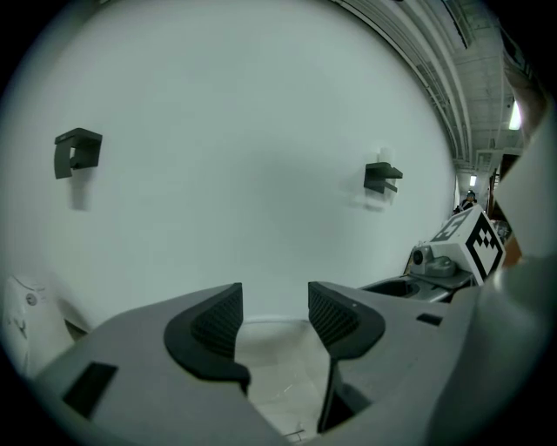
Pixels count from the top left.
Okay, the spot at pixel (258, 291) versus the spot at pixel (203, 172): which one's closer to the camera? spot at pixel (203, 172)
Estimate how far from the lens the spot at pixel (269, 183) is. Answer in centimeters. 37.0
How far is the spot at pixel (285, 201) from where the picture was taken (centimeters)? 39.6
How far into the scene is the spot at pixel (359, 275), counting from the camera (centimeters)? 59.3
